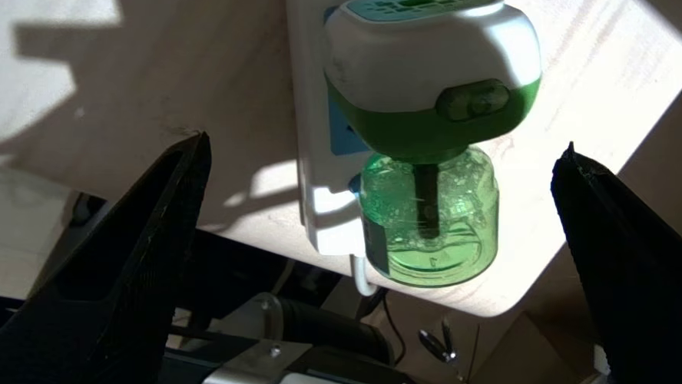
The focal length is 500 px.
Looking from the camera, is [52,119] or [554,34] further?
[554,34]

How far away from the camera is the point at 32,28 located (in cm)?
17.7

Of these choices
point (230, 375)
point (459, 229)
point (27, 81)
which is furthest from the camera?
point (230, 375)

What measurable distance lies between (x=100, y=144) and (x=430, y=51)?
15.2 cm

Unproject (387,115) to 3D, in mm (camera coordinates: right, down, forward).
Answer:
(11, -18, 118)

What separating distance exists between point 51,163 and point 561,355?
4.176 feet

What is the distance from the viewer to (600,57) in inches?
9.86

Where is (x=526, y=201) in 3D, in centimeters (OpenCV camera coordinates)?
(10.3, 0.5, 27.8)

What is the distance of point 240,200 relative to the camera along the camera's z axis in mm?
235

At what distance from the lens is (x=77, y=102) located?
19.5cm

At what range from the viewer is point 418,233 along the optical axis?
0.485 feet

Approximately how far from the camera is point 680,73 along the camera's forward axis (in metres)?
0.270

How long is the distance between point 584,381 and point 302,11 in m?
1.224

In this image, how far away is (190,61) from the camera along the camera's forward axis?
199 millimetres

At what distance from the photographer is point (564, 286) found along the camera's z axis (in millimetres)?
1326

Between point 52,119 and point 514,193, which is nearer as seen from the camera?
point 52,119

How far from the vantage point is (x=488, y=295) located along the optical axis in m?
0.307

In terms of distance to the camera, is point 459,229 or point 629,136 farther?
point 629,136

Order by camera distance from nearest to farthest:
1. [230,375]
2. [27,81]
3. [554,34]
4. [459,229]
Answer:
[459,229], [27,81], [554,34], [230,375]

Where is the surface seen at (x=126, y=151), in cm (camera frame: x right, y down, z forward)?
(-9.1, -1.7, 21.0)

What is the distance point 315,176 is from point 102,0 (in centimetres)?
10.3

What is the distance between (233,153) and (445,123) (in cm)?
12.8

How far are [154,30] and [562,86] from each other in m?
0.194
